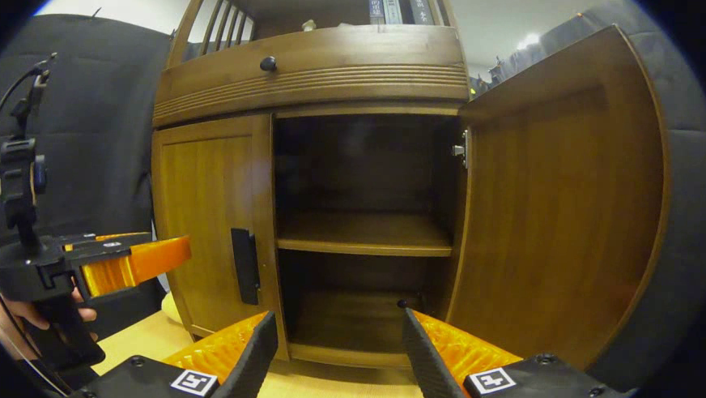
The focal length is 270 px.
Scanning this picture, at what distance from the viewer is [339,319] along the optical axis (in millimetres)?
576

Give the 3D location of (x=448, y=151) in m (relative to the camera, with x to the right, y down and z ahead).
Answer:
(0.167, -0.094, 0.426)

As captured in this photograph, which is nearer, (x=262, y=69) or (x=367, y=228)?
(x=262, y=69)

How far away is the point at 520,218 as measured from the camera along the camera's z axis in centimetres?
17.7

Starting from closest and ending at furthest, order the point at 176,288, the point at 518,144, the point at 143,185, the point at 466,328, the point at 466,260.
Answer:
the point at 518,144 → the point at 466,328 → the point at 466,260 → the point at 176,288 → the point at 143,185

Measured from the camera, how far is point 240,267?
0.357m

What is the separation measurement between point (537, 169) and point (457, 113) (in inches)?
7.92

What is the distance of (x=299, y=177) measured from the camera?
2.351ft

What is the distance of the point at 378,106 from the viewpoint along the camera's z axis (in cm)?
33.5

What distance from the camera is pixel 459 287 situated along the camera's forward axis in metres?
0.312

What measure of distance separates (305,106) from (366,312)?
22.13 inches

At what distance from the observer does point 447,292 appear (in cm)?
36.1

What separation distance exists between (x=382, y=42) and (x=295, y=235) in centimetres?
37.4

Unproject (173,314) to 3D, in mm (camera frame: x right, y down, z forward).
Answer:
(-512, 372, 542)

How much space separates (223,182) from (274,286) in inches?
8.11

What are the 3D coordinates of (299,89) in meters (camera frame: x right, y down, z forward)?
(-0.074, -0.177, 0.334)

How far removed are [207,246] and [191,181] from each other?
0.423 feet

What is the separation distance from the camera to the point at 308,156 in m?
0.703

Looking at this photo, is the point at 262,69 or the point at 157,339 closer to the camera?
the point at 262,69

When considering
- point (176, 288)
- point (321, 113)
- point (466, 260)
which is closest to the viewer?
point (466, 260)

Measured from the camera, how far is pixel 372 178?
0.691 m

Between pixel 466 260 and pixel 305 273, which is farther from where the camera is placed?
pixel 305 273

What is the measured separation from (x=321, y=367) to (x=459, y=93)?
0.674 metres
